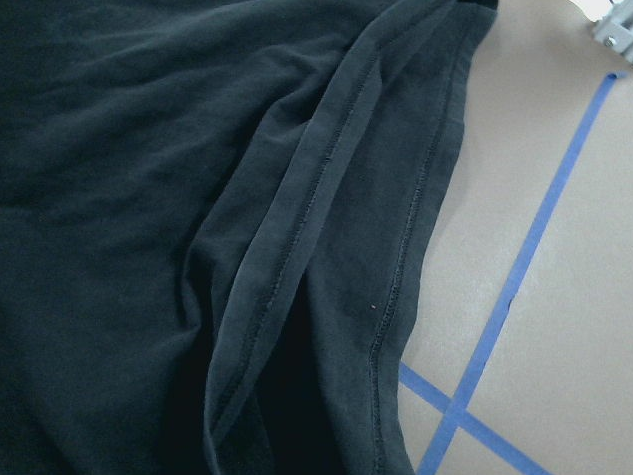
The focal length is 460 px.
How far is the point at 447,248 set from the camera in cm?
30.6

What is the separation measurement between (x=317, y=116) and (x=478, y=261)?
0.470 ft

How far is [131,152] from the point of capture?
27.7 cm

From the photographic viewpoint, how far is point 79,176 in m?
0.264

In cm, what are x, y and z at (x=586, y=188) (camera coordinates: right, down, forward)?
(20.9, -3.8, 35.6)

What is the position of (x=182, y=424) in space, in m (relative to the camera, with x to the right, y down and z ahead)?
(-0.062, 0.086, 0.214)

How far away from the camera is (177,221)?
26.2cm

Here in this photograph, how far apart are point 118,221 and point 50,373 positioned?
85mm

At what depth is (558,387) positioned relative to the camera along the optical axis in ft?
0.926

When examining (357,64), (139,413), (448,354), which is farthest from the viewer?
(357,64)

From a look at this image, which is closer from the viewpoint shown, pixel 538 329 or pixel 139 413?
pixel 139 413

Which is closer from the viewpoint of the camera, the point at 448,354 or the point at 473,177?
the point at 448,354

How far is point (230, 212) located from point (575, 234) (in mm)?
249

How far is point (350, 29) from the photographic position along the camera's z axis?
35.0 centimetres

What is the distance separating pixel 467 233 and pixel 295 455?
18.1cm

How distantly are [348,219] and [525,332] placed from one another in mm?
134

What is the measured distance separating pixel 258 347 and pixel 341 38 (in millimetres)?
240

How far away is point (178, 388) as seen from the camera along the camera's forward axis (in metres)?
0.219

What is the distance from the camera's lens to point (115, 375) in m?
0.214

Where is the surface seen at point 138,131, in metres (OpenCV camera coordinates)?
(-0.109, -0.065, 0.285)

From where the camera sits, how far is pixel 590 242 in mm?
335

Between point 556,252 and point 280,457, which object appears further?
point 556,252

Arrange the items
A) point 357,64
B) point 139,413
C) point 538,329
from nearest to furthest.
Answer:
point 139,413, point 538,329, point 357,64
